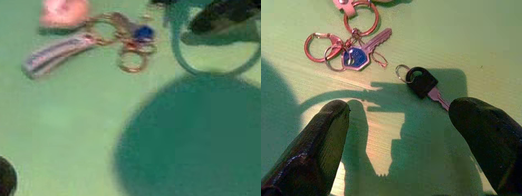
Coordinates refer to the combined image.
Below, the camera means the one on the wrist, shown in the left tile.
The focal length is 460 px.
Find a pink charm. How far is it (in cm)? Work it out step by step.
Pixel: (62, 5)
Edges: (42, 9), (88, 9)
Span in pixels = 88 − 42 = 46 px
Physical span ≈ 3.8 cm
Depth = focal length × physical span / span in pixels = 460 × 3.8 / 46 = 38.0 cm
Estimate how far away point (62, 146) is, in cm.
33.8
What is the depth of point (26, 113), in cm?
35.2
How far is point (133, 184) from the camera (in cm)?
32.4
